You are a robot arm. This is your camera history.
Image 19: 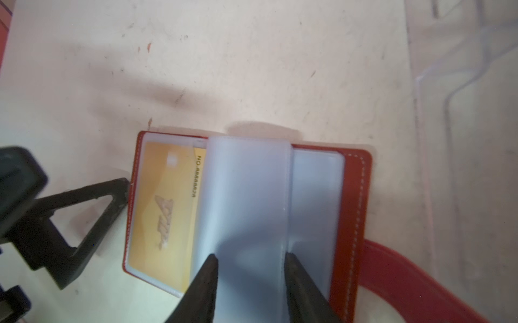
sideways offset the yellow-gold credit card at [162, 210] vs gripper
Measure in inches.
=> 2.2 inches left
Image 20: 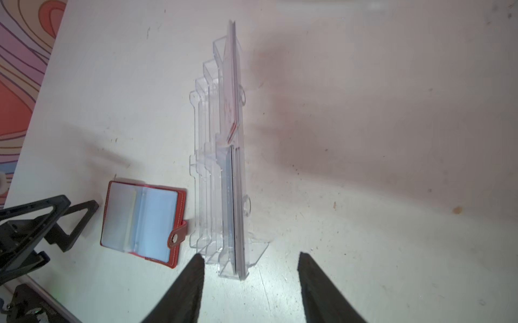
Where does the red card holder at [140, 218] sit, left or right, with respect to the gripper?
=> left
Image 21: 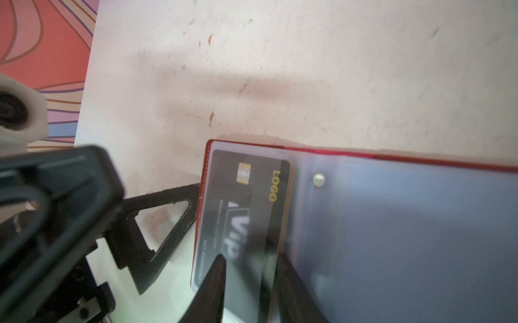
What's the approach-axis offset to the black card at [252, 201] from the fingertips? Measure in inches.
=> 0.7 inches
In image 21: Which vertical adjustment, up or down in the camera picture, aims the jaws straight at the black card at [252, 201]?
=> up
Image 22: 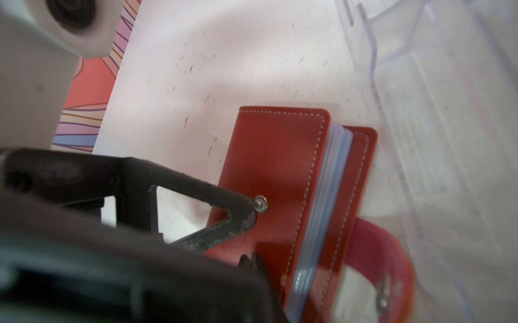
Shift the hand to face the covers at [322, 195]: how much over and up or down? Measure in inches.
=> 1.4 inches right, 1.3 inches up
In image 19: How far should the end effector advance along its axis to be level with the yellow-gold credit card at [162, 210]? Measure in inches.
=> 1.3 inches
